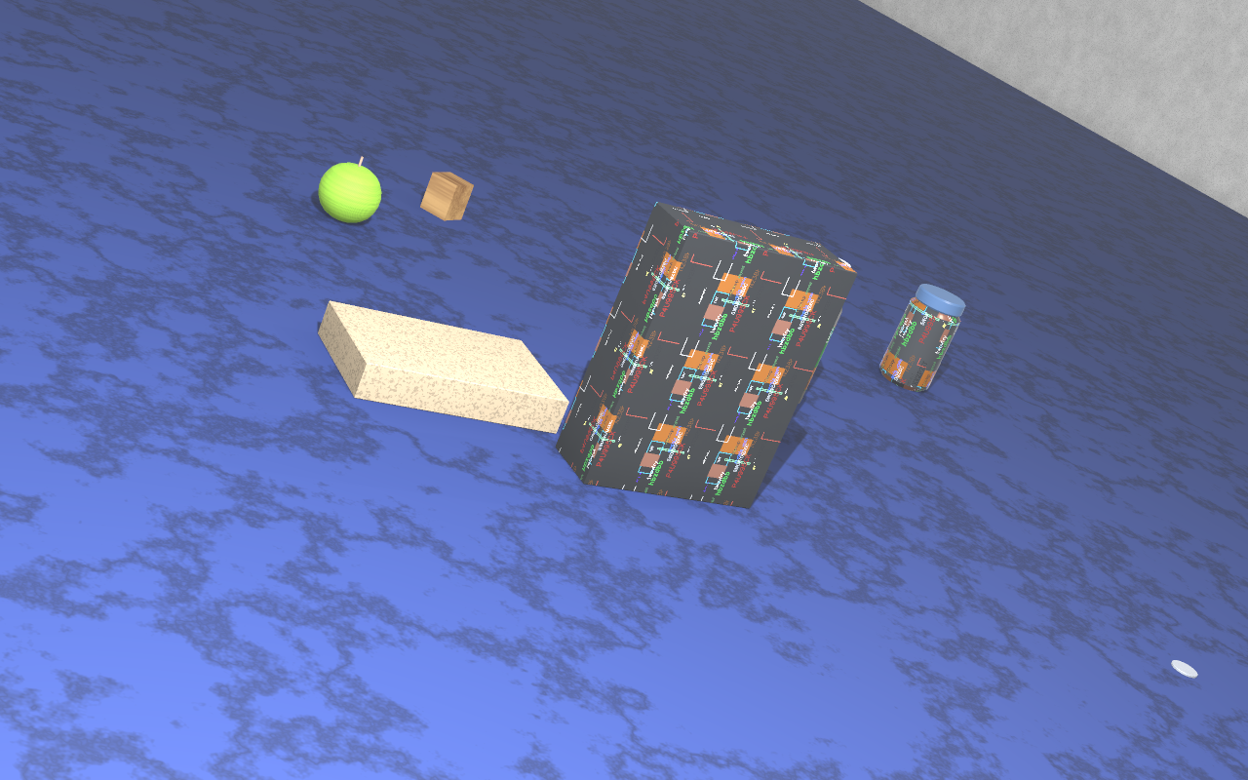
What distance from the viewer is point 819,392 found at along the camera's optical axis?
5.828 feet

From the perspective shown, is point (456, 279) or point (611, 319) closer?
point (611, 319)

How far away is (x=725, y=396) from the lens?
52.72 inches

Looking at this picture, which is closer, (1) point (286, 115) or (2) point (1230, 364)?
(1) point (286, 115)

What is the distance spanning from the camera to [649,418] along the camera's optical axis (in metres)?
1.32

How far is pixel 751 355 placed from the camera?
1330 millimetres

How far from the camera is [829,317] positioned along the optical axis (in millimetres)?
1345

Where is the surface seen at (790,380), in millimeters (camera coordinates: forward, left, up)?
(1359, -132, 7)

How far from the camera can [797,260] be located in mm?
1305

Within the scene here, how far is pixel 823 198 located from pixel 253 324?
1534 mm

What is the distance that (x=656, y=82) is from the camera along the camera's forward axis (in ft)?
10.31

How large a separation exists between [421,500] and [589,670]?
19.9 centimetres

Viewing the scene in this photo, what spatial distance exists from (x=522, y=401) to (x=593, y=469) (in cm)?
9.1

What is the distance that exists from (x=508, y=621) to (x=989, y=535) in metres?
0.64

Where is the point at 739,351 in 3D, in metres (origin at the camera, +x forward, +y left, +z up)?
(1.324, -0.089, 0.030)

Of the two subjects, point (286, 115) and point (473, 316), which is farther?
point (286, 115)

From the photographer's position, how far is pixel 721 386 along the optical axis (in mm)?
1332

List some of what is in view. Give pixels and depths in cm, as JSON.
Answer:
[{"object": "jar", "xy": [922, 337], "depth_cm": 188.7}, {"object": "box", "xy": [703, 359], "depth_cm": 131.2}]
